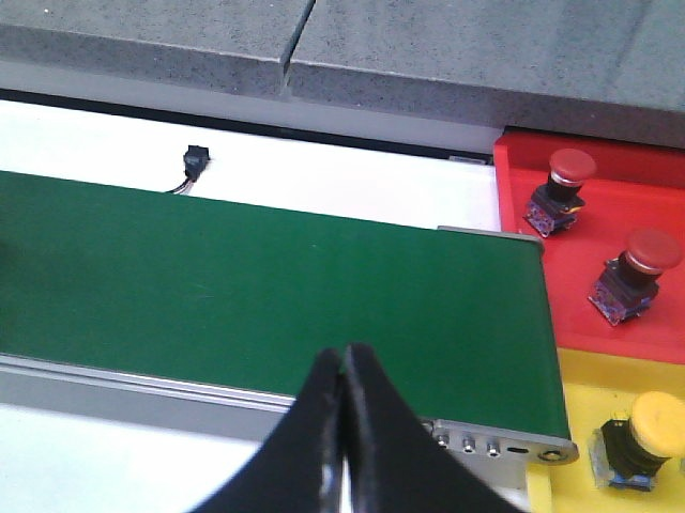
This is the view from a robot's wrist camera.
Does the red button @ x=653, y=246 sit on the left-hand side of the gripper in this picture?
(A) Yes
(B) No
B
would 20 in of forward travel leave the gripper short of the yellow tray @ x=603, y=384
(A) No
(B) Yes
A
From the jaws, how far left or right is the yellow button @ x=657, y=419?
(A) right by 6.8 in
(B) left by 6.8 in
A
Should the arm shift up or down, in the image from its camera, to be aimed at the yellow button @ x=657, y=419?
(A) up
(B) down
B
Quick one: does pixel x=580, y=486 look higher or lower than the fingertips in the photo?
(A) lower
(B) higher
A
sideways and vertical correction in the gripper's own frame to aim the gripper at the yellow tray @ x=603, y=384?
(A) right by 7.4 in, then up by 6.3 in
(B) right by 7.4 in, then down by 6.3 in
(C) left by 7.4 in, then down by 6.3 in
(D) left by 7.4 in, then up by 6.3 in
B
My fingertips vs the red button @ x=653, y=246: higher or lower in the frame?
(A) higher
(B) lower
B
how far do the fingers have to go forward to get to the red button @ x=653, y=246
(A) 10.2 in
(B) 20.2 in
A
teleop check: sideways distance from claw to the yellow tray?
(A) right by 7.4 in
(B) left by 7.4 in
A
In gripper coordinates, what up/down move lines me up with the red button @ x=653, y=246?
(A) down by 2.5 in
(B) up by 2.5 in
A
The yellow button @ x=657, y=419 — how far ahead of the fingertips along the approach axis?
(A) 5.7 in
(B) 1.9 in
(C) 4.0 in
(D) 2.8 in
A
